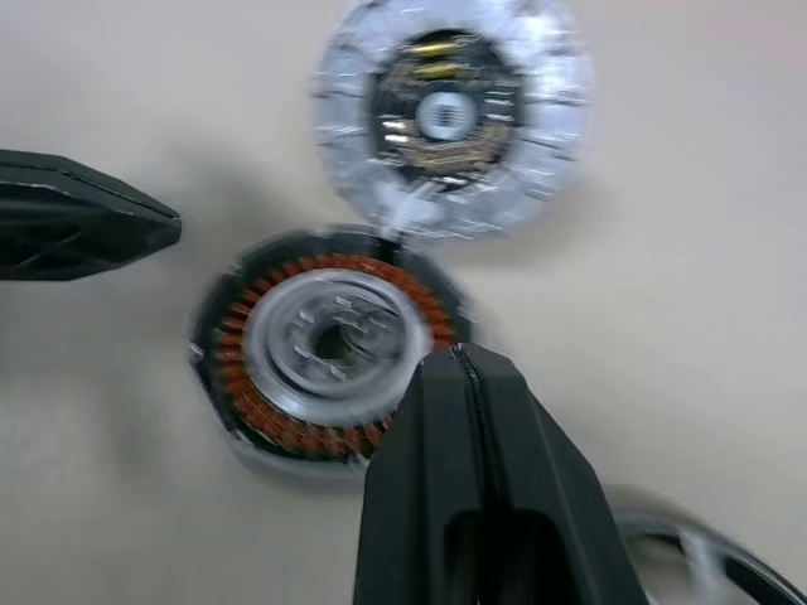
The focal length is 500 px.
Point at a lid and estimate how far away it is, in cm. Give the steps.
Position in the image: (73, 221)
Edges: (90, 169), (90, 274)
Size in pixels = 274 - 169 = 105 px
True size: about 3.1 cm
Depth = focal length * true size / size in pixels = 500 * 3.1 / 105 = 14.8 cm
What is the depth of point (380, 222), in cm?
18.8
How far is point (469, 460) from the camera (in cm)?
6.2
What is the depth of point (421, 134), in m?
0.182
